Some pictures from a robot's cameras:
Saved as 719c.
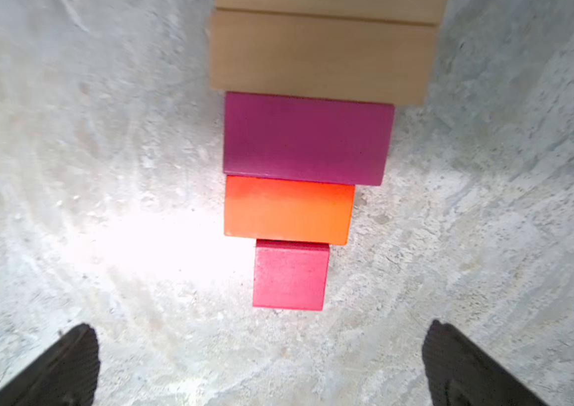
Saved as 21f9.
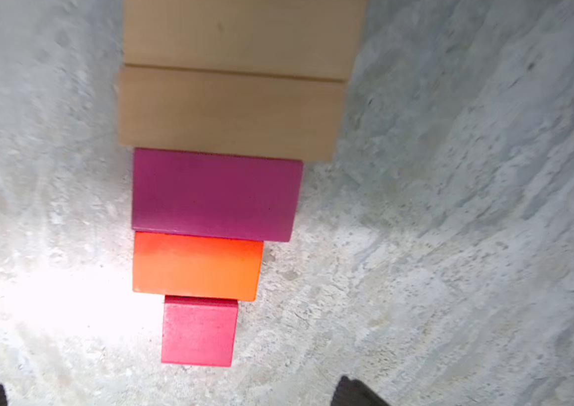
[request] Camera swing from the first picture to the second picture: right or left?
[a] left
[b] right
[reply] [b]
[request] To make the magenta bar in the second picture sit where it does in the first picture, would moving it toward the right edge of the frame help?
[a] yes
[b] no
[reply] [a]
